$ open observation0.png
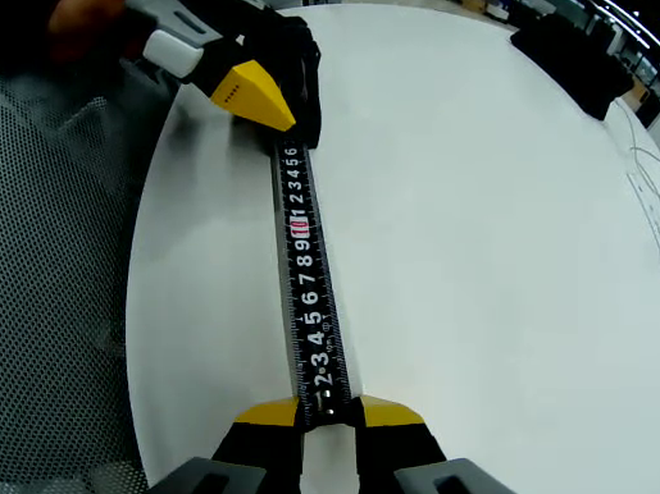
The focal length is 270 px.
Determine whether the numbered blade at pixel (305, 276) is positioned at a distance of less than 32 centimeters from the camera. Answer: yes
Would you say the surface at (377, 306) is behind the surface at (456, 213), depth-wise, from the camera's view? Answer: no
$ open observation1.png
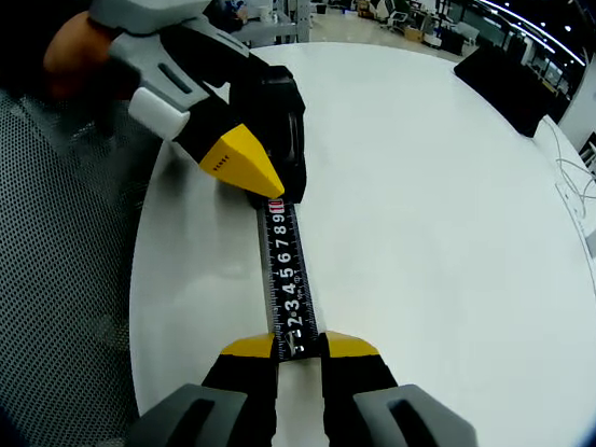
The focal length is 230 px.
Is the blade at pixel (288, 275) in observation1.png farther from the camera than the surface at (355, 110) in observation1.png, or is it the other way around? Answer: the surface at (355, 110) in observation1.png
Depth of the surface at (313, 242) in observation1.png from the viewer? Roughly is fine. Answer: 15 centimeters
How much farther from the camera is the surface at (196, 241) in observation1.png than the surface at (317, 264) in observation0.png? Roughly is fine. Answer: 2 centimeters
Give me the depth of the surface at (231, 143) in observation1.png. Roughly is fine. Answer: 11 centimeters
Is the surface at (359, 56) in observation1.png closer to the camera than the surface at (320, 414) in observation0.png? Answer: no
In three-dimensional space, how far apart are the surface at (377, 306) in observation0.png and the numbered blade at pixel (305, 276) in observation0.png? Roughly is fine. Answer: 4 centimeters
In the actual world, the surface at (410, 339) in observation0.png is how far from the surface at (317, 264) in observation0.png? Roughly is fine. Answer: 6 centimeters
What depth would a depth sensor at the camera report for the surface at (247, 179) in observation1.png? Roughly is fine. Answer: 12 centimeters
